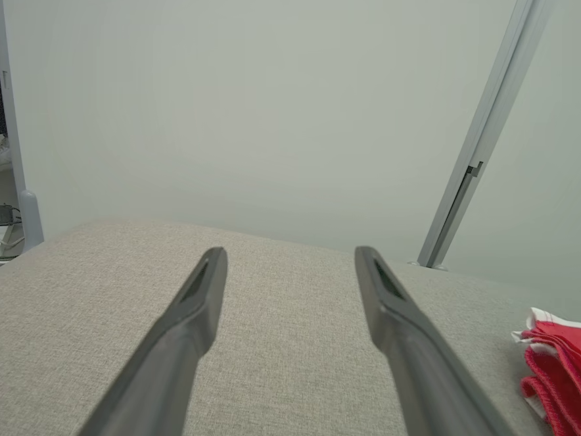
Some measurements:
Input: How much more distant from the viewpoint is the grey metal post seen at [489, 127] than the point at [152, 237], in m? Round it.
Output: 0.24
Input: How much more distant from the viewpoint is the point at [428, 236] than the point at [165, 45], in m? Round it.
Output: 0.12
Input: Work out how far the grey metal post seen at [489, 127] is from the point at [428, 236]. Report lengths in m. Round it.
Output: 0.27
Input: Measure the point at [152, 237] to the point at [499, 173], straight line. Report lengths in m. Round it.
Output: 0.72
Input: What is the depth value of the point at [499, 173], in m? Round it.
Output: 0.70
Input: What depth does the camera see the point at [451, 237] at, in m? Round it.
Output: 0.77
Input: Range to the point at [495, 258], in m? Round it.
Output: 0.78
